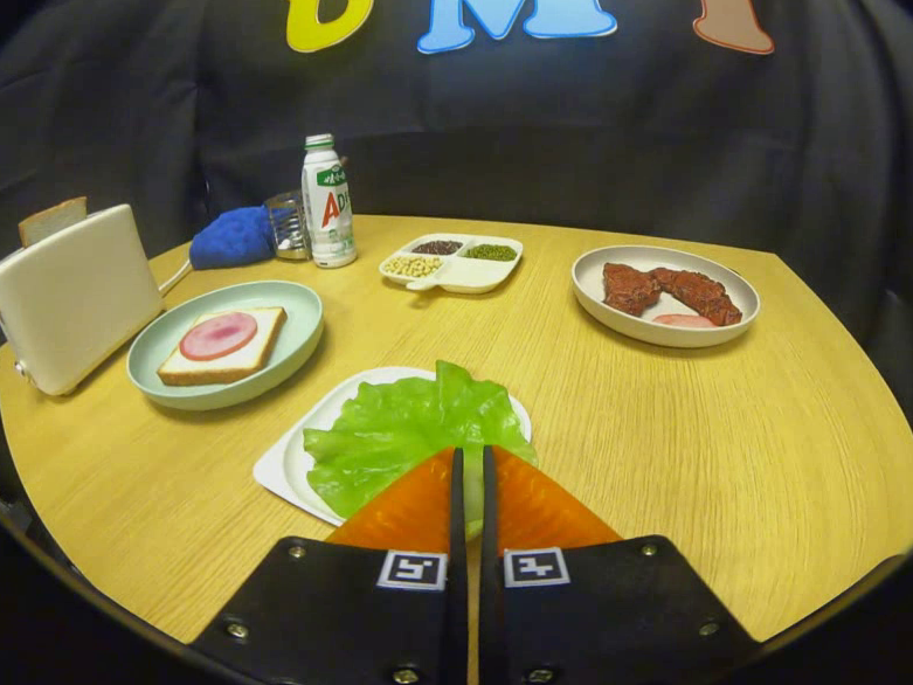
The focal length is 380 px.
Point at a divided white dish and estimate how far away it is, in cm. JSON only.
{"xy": [479, 274], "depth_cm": 45.6}
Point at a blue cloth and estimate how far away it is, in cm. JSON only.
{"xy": [233, 239], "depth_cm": 52.4}
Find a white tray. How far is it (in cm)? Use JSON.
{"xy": [279, 466], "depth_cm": 18.0}
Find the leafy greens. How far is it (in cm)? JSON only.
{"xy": [409, 431], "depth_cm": 17.1}
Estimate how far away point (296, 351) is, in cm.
26.8
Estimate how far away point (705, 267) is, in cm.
40.3
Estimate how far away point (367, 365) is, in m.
0.307
